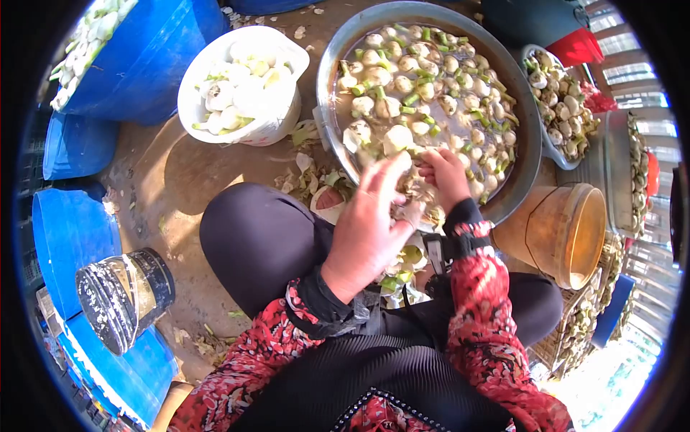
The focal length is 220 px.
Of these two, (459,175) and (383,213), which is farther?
(459,175)

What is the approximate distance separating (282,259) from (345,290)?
76 millimetres

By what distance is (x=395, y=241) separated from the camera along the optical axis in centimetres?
23.0

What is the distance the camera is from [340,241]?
0.777 feet

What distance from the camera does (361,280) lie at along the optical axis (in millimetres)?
221

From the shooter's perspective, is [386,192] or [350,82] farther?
[350,82]

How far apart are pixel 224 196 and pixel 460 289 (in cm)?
33.9

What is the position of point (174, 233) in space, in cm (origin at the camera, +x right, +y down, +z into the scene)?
(-62.1, 5.3, 58.6)

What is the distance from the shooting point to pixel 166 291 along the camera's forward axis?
56.0 centimetres

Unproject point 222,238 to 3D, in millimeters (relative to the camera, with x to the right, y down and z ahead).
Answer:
(-143, 23, 214)

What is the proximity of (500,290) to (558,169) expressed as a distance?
35.24 inches

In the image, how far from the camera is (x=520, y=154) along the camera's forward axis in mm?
484

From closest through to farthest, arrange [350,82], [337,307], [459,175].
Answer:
[337,307]
[459,175]
[350,82]

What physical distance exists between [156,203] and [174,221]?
11.0 cm

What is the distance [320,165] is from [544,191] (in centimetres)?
69.8

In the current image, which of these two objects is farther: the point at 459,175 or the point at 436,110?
the point at 436,110

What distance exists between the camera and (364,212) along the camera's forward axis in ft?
0.74

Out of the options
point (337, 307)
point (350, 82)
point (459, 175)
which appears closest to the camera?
point (337, 307)

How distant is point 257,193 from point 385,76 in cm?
42.0

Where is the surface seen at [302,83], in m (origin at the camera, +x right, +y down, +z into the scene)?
(-0.148, -0.410, 0.569)

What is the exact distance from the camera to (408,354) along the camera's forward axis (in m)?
0.21

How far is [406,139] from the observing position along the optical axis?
40.1cm

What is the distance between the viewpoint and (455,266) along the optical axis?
1.028 ft
